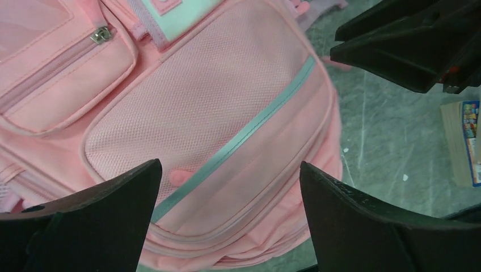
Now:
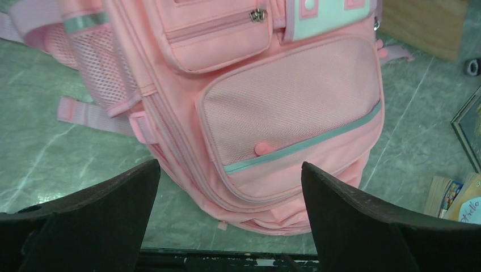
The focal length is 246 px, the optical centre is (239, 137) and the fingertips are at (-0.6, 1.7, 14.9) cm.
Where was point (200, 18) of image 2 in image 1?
[28, 70]
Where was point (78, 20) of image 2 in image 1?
out of view
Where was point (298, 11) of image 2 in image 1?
[153, 7]
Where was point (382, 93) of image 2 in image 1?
[309, 46]
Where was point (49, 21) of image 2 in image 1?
out of view
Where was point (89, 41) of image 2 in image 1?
out of view
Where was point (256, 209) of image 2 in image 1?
[224, 242]
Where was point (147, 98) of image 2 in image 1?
[12, 182]
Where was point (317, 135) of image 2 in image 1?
[238, 132]
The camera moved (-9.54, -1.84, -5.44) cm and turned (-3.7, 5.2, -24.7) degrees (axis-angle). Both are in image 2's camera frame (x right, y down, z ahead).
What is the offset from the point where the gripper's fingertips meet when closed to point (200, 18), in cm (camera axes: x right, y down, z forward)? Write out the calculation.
Match in image 1: (28, 70)
Lens distortion: small
Corrected for the turn = (28, 70) rotated by (3.7, -5.2, 24.7) degrees = (37, -51)
Parallax in x = 37 − 200 = -163 px
Pixels from centre = 37 − 239 = -202 px
Depth = (focal length × move right − pixels from centre × move ahead) / parallax = (246 × (-9.54) − (-202) × (-5.44)) / (-163) = (-2346.84 − 1098.88) / (-163) = -3445.72 / (-163) = 21.1 cm
Right of the camera = (x − centre x) × depth / focal length = (200 − 239) × 21.1 / 246 = -3.3 cm
Down from the camera = (y − centre y) × depth / focal length = (18 − 137) × 21.1 / 246 = -10.2 cm
From the fingertips = (right, down, depth) − fingertips = (-3.3, -10.2, 21.1) − (-0.6, 1.7, 14.9) = (-2.7, -11.9, 6.2) cm
If I closed now, would that point be between the fingertips? no
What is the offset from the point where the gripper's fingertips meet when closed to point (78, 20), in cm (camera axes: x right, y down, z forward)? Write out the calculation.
Match in image 1: out of view, so can't triangulate
Depth by eye ≈ 20.4 cm
Right of the camera ≈ -13.6 cm
Down from the camera ≈ -9.9 cm
From the fingertips = (right, down, depth) − fingertips = (-13.6, -9.9, 20.4) − (-0.6, 1.7, 14.9) = (-13.0, -11.6, 5.5) cm
If I closed now, would that point be between the fingertips? no
